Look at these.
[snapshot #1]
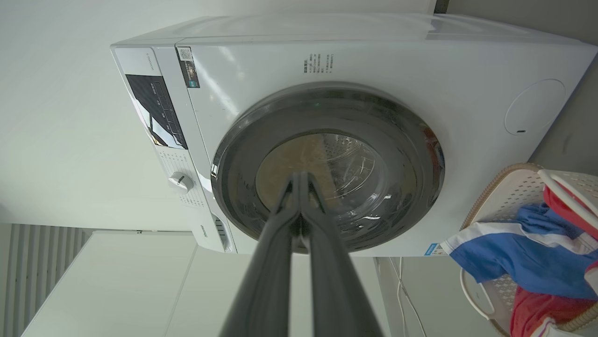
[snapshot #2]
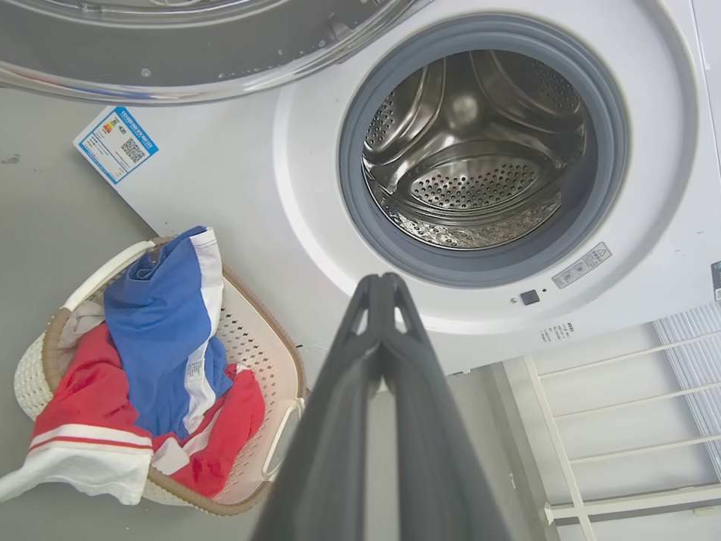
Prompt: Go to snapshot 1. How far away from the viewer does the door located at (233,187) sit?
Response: 49.4 centimetres

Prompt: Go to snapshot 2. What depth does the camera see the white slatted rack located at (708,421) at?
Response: 153.1 centimetres

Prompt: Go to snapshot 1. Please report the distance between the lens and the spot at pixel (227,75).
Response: 38.1 centimetres

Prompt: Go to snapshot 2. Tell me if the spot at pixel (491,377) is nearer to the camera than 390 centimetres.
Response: yes

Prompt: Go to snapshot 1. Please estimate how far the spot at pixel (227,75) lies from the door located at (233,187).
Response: 22.7 centimetres

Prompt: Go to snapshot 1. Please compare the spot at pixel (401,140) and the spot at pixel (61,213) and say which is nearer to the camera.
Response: the spot at pixel (401,140)

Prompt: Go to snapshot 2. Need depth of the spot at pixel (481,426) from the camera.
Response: 156.8 centimetres

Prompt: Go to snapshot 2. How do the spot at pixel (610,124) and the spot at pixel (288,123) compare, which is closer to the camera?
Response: the spot at pixel (610,124)

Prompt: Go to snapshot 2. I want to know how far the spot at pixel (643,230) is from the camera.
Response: 42.3 centimetres

